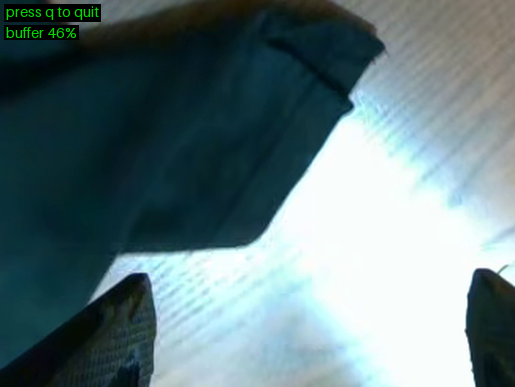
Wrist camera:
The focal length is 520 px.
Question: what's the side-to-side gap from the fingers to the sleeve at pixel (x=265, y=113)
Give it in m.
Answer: 0.017 m to the left

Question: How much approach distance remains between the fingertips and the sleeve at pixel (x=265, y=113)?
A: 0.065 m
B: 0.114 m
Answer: B

